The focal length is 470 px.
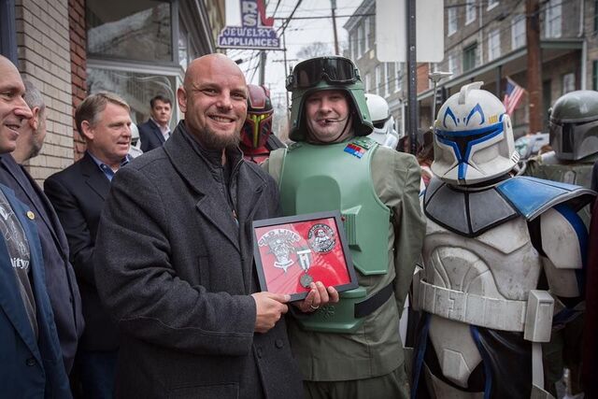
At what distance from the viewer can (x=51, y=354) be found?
1.71 metres

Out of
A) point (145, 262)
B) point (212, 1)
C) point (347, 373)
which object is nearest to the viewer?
point (145, 262)

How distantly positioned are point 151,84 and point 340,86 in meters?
5.86

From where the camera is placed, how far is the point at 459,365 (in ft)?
7.44

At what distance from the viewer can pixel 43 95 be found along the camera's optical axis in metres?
3.74

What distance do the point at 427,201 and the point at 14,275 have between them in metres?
1.86

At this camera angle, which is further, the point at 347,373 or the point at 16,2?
the point at 16,2

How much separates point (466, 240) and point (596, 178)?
111cm

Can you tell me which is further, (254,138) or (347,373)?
(254,138)

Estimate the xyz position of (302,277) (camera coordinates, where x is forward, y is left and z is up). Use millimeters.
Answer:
(1804, -12, -299)

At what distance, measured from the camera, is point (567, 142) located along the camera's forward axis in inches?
144

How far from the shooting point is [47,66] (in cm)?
384

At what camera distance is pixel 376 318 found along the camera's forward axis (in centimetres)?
214

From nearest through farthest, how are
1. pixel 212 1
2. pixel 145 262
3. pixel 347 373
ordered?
pixel 145 262, pixel 347 373, pixel 212 1

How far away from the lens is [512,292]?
2.20 metres

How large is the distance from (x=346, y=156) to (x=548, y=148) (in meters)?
4.54

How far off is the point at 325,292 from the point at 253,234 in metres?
0.35

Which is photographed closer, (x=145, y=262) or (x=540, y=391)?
(x=145, y=262)

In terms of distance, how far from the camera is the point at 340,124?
7.82 feet

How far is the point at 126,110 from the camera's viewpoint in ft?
10.0

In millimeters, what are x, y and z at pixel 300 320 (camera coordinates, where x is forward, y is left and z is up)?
(2131, -6, -542)

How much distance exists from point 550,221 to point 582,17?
1906 centimetres

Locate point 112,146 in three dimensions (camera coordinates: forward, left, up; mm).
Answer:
(2826, 1112, 318)
